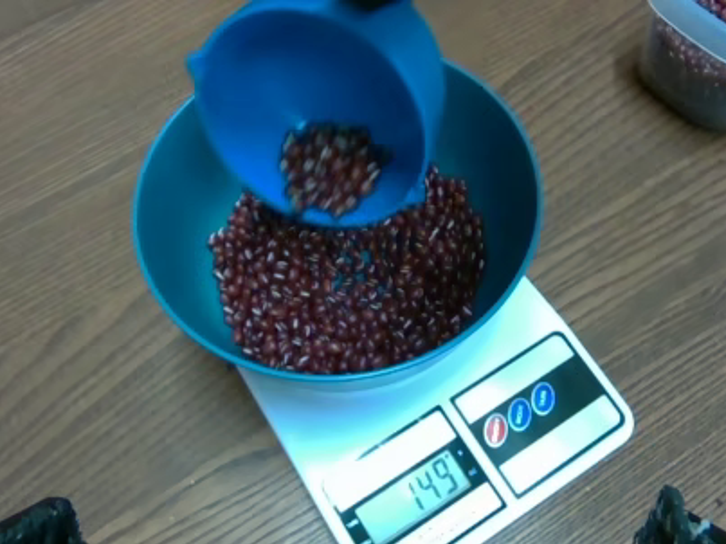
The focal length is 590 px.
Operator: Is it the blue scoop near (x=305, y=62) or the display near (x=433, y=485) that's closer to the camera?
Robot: The blue scoop.
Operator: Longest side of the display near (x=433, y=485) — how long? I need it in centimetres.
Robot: About 5.1 centimetres.
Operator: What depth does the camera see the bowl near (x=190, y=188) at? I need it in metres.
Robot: About 0.273 metres.
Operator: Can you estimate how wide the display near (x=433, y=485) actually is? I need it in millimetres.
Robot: About 20 millimetres.
